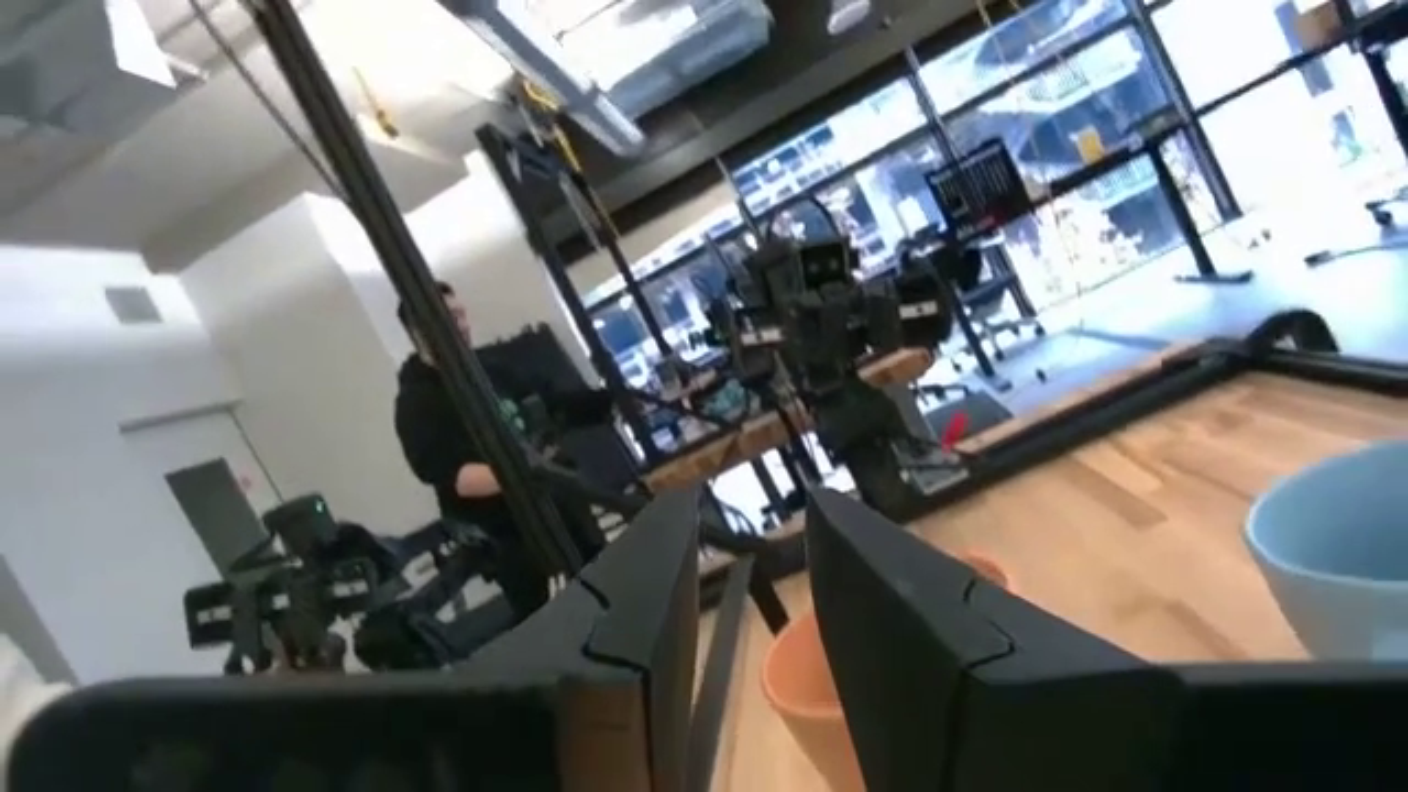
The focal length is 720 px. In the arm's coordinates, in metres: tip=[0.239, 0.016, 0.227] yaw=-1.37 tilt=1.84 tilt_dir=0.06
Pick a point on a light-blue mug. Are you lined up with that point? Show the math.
Light-blue mug: pixel (1327, 520)
Going straight down, the gripper lands: below the image
Gap right in the image ≈ 0.163 m
Gap up in the image ≈ 0.125 m
Image right, in the arm's axes = (cos(yaw), sin(yaw)) = (cos(-1.37), sin(-1.37)) = (0.199, -0.980)
Image up, in the arm's axes = (-sin(yaw), cos(yaw)) = (0.980, 0.199)
Move = gap right · image right + gap up · image up = 0.163 · (0.199, -0.980) + 0.125 · (0.980, 0.199) = (0.155, -0.135) m
New position = tip + move = (0.239, 0.016) + (0.155, -0.135) = (0.394, -0.119) m
Length of the move = √(0.155² + (-0.135)²) = 0.206 m
Lined up (within 0.02 m)? 0.206 ≥ 0.02, so no
